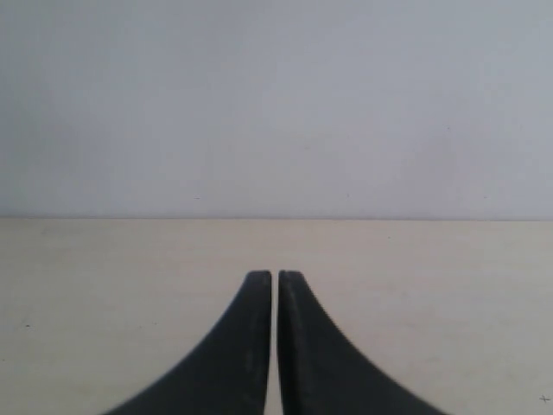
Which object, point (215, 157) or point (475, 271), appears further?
point (215, 157)

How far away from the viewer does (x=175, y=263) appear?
1.881 feet

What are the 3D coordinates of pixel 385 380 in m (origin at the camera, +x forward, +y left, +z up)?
(0.068, -0.018, -0.031)

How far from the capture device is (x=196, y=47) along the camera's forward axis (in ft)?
1.954

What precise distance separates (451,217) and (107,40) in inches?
24.44

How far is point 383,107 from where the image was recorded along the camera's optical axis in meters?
0.658

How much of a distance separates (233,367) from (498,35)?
2.272 ft

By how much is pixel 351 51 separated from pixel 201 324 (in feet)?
1.387

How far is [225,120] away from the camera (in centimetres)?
64.5

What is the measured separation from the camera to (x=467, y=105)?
2.195 ft

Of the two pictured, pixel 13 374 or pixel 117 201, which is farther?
pixel 117 201

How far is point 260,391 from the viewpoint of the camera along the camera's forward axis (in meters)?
0.064

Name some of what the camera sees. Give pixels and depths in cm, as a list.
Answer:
- table [104, 295]: 50.2 cm

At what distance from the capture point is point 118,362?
1.336 ft

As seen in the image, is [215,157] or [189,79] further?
[215,157]

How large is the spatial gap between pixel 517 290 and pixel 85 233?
60.3 cm

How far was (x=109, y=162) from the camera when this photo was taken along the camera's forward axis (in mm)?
660

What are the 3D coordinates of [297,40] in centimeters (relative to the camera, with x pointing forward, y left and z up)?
(60.3, -3.2, 20.9)
